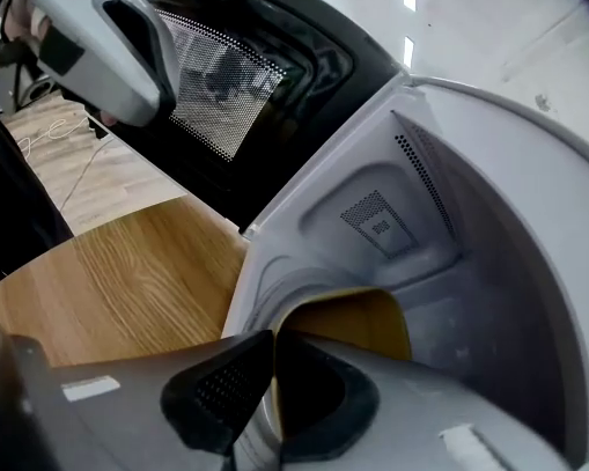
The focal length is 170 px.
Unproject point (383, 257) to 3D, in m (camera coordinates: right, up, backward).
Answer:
(0.146, -0.035, -0.271)

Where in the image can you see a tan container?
[356, 321]

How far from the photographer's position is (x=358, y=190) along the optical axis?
185 mm

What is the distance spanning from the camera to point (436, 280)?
0.245 metres

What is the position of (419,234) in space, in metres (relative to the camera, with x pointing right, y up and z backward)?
(0.175, 0.003, -0.221)

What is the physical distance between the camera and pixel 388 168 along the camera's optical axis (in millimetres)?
142

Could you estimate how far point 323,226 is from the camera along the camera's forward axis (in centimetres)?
22.2

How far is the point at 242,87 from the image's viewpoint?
12.9 centimetres

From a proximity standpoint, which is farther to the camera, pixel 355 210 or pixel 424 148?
pixel 355 210

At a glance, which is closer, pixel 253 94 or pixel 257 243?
pixel 253 94

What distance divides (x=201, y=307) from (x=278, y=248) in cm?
11.2

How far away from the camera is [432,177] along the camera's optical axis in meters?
0.133

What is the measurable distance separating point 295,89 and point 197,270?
0.204 meters

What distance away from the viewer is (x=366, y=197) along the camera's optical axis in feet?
0.631

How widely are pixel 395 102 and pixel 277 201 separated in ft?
0.452

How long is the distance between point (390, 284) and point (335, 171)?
0.812 ft

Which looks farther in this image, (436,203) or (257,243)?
(257,243)

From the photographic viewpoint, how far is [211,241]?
0.682 feet
